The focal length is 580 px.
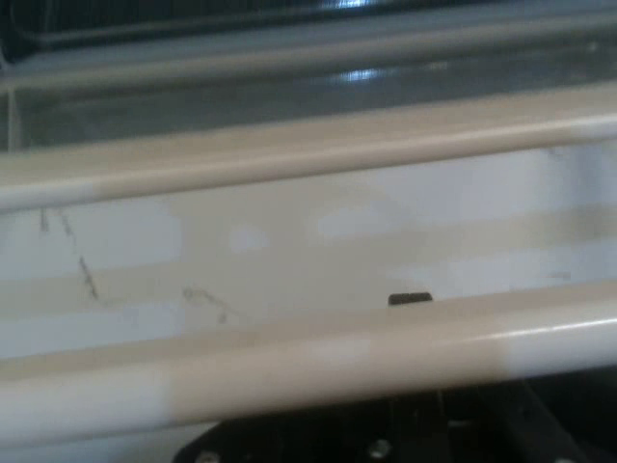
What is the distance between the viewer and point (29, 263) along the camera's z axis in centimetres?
32.4

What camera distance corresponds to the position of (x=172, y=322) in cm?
30.4

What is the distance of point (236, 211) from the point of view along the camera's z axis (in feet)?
1.098

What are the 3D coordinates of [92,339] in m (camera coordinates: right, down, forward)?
(-0.112, 0.056, 0.302)

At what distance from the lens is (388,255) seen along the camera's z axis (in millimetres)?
318

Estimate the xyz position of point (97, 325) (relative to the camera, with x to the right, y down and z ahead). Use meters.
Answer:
(-0.110, 0.049, 0.306)

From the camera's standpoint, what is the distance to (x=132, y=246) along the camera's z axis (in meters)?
0.327

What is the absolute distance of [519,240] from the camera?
319 mm

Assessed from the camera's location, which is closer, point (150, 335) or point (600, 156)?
point (150, 335)

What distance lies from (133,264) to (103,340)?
0.044 metres

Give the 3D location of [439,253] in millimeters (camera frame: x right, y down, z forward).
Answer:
(71, 12, 317)

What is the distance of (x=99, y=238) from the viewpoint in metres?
0.330

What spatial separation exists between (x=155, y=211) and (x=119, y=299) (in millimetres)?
55

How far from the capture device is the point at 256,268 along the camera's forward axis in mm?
318

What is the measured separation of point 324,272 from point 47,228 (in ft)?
0.524

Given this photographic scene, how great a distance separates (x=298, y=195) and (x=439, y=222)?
0.081m

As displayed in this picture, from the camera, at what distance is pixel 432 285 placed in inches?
12.15

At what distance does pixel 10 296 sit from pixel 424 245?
225mm

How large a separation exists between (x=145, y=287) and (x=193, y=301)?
0.028 meters
